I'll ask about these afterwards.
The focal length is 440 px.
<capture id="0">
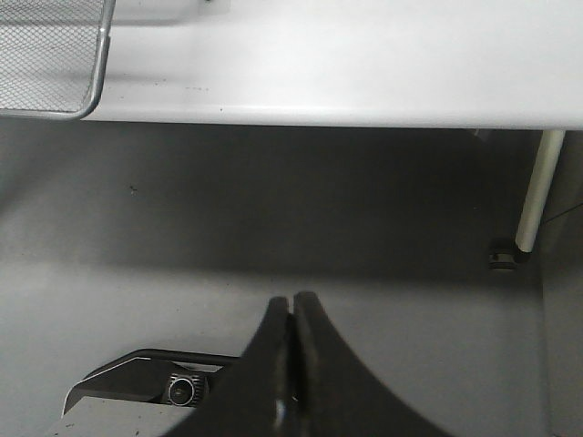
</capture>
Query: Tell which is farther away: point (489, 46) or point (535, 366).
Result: point (535, 366)
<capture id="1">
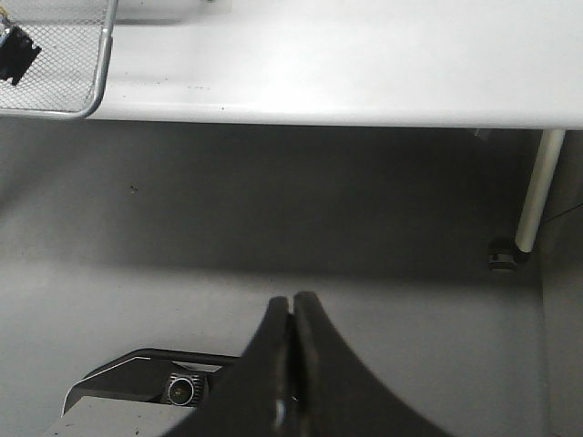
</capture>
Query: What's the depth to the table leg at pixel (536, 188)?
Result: ~0.754 meters
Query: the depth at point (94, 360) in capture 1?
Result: ~0.943 meters
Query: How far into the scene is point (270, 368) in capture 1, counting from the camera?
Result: ~0.079 meters
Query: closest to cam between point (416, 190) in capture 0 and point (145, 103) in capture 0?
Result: point (145, 103) in capture 0
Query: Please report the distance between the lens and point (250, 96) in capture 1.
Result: ~0.384 meters
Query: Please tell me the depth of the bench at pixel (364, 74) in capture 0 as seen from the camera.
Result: ~0.377 meters
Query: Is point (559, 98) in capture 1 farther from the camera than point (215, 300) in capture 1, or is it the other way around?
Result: point (215, 300) in capture 1
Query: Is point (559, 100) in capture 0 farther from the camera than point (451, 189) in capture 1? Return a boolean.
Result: false
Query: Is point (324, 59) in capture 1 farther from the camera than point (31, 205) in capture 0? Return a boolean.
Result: false
